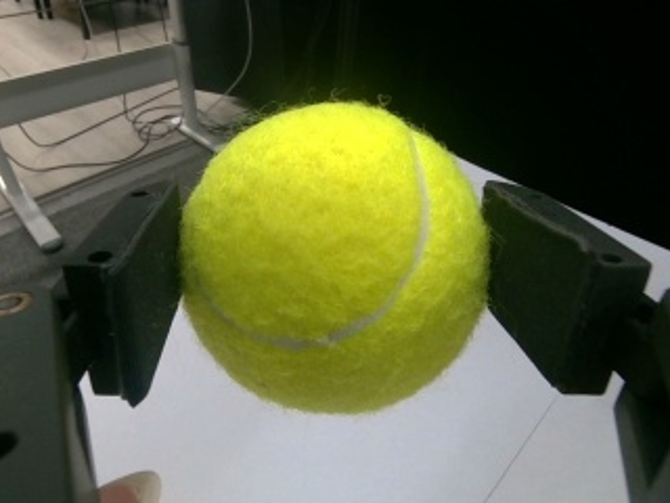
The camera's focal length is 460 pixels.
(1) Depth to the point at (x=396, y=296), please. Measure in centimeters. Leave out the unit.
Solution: 7.1
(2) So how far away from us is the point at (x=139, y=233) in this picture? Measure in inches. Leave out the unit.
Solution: 3.1
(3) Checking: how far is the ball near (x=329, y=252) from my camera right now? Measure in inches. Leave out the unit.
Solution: 2.7
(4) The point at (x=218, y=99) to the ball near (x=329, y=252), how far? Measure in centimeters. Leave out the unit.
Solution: 239.8
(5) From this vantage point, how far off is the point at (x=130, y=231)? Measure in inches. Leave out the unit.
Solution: 3.1
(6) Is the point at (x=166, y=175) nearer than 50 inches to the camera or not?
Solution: No.
